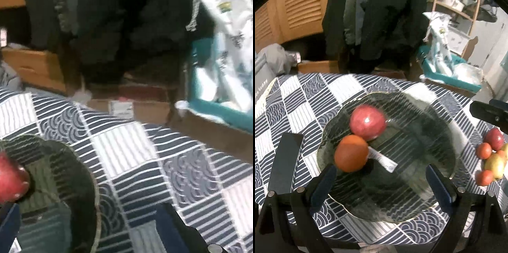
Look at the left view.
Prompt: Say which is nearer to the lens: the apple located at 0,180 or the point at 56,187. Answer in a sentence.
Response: When the apple located at 0,180 and the point at 56,187 are compared by distance to the camera, the closer is the apple located at 0,180.

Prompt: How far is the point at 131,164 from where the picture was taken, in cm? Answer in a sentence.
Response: The point at 131,164 lies at roughly 27.7 centimeters from the camera.

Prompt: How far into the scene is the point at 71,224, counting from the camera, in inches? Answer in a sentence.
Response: From where the picture was taken, the point at 71,224 is about 9.0 inches away.

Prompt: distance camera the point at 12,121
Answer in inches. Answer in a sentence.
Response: In camera coordinates, the point at 12,121 has a depth of 13.1 inches.

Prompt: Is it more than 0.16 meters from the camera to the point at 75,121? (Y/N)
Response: Y

